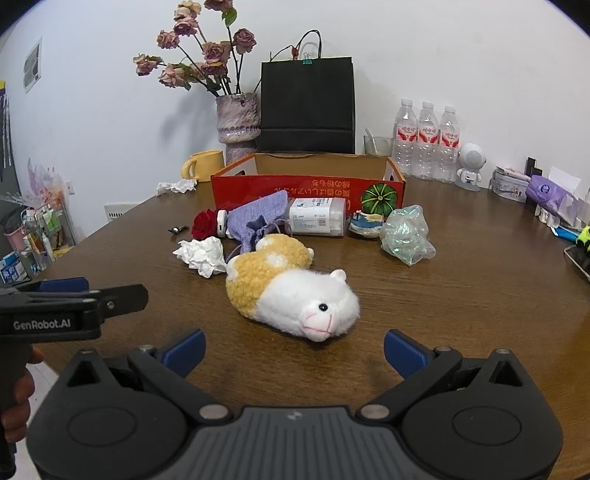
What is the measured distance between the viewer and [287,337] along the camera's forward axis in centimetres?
23.5

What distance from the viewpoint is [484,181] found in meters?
0.68

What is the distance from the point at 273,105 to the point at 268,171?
198 mm

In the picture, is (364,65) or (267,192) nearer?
(267,192)

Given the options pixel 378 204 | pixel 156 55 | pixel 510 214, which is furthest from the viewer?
pixel 156 55

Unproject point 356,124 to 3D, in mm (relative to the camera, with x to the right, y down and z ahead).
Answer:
(179, -414, 720)

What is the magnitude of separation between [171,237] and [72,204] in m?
1.53

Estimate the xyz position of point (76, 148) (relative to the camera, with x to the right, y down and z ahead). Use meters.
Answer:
(-1.216, -0.644, 1.048)

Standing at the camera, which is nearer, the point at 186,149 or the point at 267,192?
the point at 267,192

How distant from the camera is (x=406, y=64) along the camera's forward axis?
0.57 metres

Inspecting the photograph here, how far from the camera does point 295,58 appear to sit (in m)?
0.59

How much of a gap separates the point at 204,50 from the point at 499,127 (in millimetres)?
853

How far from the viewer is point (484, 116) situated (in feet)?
1.88

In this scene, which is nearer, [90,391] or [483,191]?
[90,391]

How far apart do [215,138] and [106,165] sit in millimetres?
688

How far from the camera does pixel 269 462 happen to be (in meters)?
0.04

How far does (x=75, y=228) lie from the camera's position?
1397 mm

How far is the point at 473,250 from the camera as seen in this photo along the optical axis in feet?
1.16

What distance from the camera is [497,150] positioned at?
0.61 metres

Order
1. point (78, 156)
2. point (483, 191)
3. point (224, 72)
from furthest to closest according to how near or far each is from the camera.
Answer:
point (78, 156) → point (483, 191) → point (224, 72)

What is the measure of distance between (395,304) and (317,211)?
171 millimetres

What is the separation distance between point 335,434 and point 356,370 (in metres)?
0.17

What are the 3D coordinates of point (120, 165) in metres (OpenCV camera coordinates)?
(-0.816, -0.464, 1.026)
